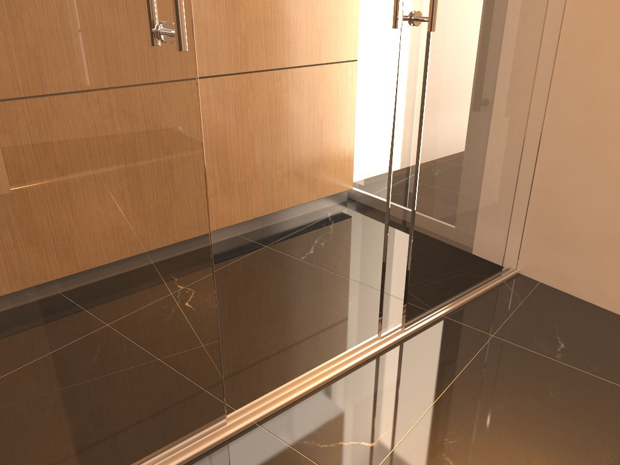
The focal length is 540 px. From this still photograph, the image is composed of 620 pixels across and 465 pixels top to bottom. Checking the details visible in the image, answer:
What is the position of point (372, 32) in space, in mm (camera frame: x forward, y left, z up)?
(3187, -372, 1184)

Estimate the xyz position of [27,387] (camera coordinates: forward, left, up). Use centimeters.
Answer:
(130, 68, -38)

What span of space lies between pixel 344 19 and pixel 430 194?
152 cm

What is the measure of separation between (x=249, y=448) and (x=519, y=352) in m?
1.16

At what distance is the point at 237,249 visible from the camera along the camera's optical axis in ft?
9.88

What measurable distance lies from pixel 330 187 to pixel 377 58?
33.0 inches

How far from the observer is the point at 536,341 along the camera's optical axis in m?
2.24

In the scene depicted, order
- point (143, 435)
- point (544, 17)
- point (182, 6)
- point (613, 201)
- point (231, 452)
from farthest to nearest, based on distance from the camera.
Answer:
point (613, 201) > point (544, 17) > point (231, 452) > point (143, 435) > point (182, 6)

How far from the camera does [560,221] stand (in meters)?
2.52

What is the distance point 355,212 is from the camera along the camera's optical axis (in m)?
3.50

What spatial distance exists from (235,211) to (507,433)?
184cm

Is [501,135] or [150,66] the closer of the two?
[150,66]

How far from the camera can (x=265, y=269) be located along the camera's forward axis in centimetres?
280

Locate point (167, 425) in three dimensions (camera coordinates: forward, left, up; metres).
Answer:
(1.62, 0.43, -0.58)

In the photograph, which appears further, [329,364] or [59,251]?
[329,364]

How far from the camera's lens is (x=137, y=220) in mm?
1341

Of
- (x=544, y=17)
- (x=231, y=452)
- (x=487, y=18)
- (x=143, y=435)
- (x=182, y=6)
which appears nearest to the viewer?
(x=182, y=6)

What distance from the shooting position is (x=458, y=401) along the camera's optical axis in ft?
6.29

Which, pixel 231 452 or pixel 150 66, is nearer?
pixel 150 66

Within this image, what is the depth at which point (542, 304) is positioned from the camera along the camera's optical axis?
250cm

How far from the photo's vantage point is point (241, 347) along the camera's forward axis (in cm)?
220

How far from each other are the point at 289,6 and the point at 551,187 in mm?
1615

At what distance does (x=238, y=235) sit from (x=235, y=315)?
33.4 inches
